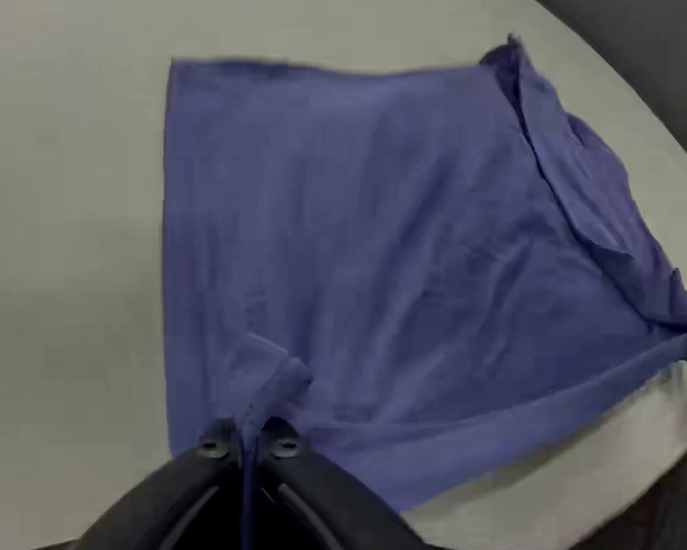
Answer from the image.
The camera's distance to the spot at pixel (x=265, y=270) comes out to 23.6 centimeters.
Of the spot at pixel (x=319, y=242) and the spot at pixel (x=35, y=316), the lower depth value goes to the spot at pixel (x=35, y=316).
The real-world distance between the spot at pixel (x=300, y=212) and the spot at pixel (x=35, y=316) is approximately 17.6 centimeters.
The spot at pixel (x=82, y=205) sits 20.9 centimeters from the camera.
The picture puts the spot at pixel (x=300, y=212) at a depth of 25.8 centimeters.
